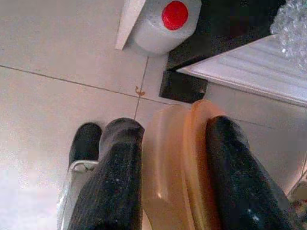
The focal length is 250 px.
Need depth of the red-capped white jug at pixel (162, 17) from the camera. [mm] About 475 mm.
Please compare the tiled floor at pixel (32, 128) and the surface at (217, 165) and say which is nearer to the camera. Looks like the surface at (217, 165).
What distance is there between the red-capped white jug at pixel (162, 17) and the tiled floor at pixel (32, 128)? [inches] They're about 15.9 in apart.
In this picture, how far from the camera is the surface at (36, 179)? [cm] It's 61.0 cm away.
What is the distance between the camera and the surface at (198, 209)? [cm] 6.5 cm.
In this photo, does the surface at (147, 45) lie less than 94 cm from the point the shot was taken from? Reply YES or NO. YES
